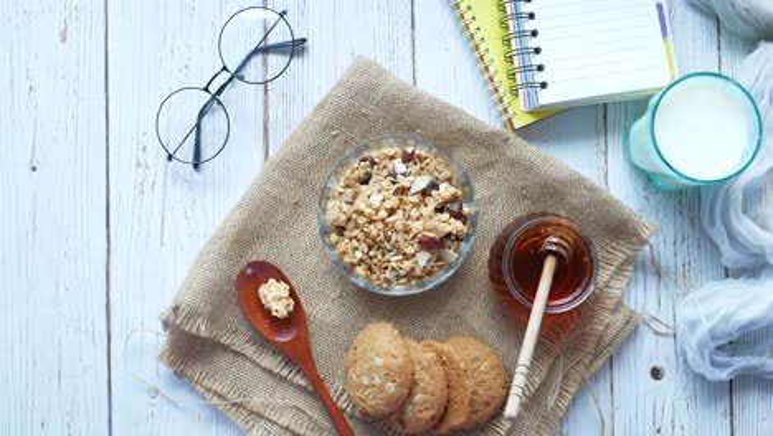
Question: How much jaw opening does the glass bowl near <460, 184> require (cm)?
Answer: around 12 centimetres

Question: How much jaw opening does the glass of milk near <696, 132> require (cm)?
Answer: around 8 centimetres

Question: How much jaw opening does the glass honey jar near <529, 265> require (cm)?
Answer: around 8 centimetres

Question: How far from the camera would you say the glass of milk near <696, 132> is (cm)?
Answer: around 112 centimetres

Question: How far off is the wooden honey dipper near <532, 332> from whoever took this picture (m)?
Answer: around 1.06 metres

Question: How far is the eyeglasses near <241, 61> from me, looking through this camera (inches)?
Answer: around 46 inches

